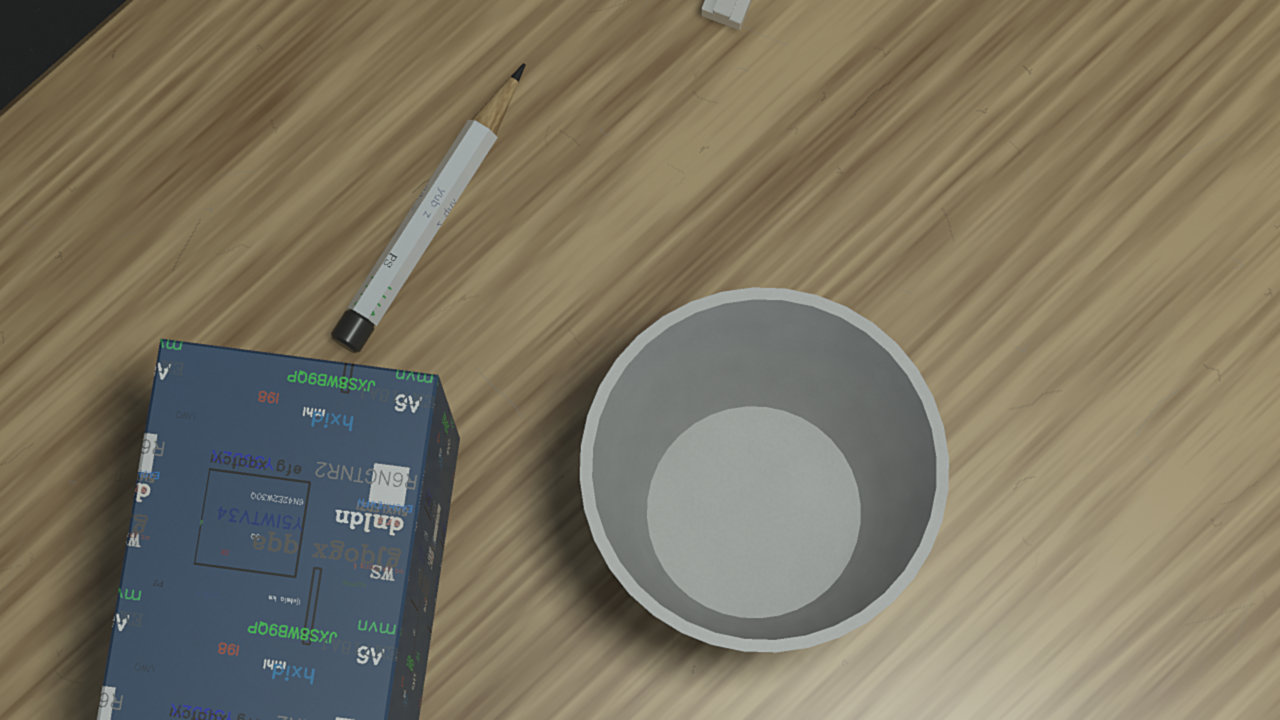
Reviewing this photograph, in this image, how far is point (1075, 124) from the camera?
866 mm

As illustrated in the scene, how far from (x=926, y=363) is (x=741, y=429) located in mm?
54

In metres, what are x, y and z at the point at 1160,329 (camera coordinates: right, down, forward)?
(0.142, -0.008, 0.855)

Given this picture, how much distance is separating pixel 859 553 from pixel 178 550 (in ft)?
0.61

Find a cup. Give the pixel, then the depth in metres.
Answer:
(764, 469), 0.844 metres

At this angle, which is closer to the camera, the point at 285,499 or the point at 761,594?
the point at 285,499

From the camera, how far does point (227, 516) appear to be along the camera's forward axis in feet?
2.46

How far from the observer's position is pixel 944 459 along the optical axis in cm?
76.9

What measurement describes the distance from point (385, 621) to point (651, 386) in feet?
0.33

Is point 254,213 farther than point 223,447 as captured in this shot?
Yes

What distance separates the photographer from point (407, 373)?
758mm

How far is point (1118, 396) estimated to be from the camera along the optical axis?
85.1 cm

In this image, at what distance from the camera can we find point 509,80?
33.95 inches

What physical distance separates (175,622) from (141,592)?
0.036ft

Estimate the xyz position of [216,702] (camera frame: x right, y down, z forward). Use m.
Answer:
(-0.100, 0.081, 0.742)

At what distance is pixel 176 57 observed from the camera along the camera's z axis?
34.25 inches

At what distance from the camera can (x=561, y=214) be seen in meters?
0.86
